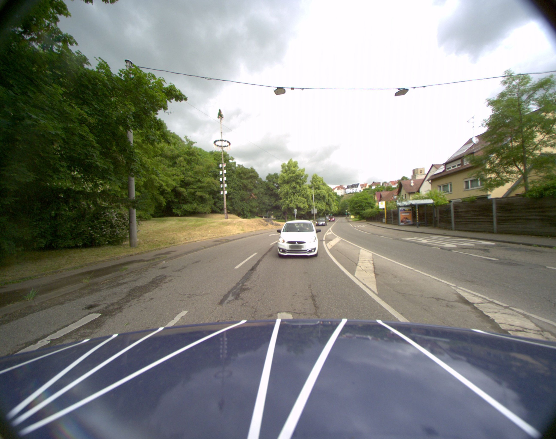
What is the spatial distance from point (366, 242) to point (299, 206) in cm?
3094

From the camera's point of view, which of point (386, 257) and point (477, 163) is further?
point (477, 163)

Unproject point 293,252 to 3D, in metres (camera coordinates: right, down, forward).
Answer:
(0.55, 1.16, 7.44)

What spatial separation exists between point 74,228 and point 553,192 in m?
20.7

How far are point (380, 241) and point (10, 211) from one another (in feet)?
53.0

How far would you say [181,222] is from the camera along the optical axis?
2484 cm

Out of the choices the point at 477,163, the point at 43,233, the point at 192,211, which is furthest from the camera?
the point at 192,211

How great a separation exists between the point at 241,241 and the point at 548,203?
16632 millimetres

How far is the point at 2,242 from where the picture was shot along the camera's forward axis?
18.5ft

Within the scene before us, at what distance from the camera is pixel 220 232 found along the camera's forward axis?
19.3 meters

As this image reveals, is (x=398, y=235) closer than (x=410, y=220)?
Yes

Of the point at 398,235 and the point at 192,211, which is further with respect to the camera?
the point at 192,211

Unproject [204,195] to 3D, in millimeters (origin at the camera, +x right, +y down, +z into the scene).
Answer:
(-14510, -5066, 37959)

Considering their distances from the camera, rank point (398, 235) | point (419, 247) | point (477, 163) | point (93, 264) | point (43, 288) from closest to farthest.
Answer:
point (43, 288)
point (93, 264)
point (419, 247)
point (477, 163)
point (398, 235)

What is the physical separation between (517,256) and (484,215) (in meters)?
6.45

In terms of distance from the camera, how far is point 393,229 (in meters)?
20.4

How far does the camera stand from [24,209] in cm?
591

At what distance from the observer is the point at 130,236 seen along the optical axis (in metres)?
9.96

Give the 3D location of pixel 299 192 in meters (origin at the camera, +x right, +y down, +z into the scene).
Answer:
(4.70, -6.84, 45.27)

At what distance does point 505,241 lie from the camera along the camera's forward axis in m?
9.47

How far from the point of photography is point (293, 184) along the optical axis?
1740 inches

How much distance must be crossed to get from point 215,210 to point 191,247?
36.8 metres

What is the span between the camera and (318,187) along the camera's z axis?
204 feet
